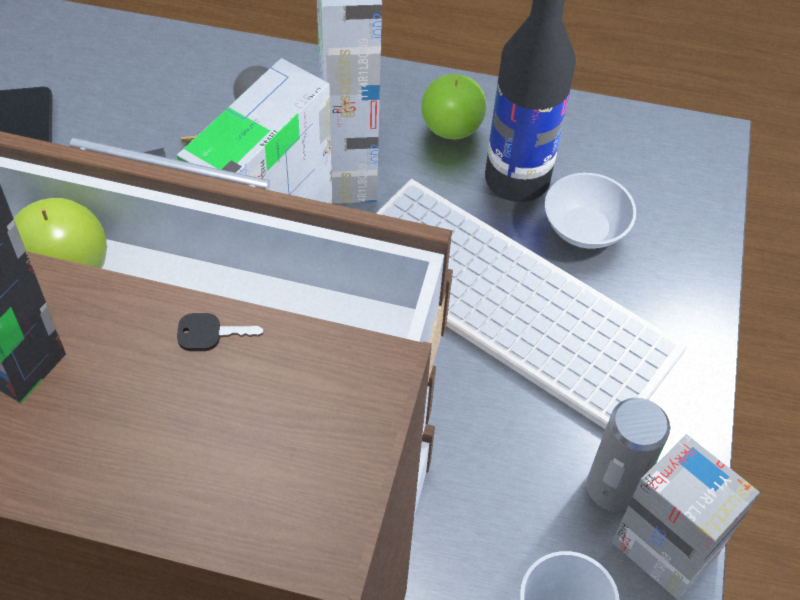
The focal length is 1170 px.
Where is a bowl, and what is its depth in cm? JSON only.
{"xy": [590, 210], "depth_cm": 131.9}
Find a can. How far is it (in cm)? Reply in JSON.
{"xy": [627, 452], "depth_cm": 101.8}
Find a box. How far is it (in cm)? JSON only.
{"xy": [352, 93], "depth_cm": 117.5}
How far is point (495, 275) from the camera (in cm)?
124.8
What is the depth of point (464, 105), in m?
1.324
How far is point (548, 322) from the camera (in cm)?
121.7
